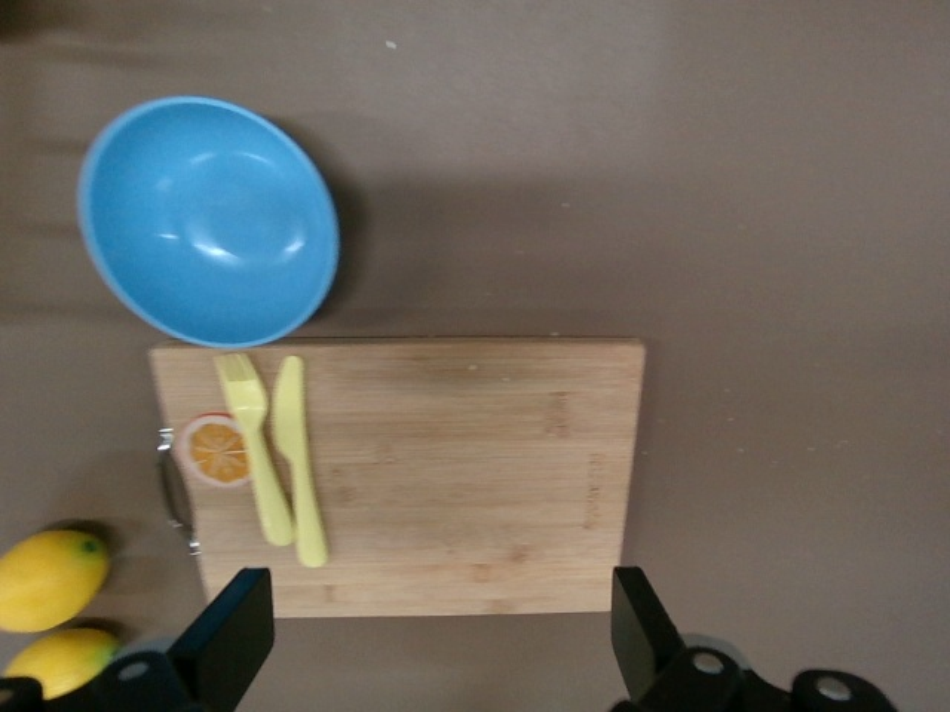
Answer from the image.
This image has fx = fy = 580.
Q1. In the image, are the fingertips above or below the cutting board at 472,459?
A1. below

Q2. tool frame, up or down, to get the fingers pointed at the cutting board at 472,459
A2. down

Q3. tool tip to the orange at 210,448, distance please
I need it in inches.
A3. 11.7 in

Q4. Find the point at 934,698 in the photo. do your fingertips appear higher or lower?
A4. higher

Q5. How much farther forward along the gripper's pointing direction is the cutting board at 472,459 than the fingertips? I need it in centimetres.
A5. 24.9 cm

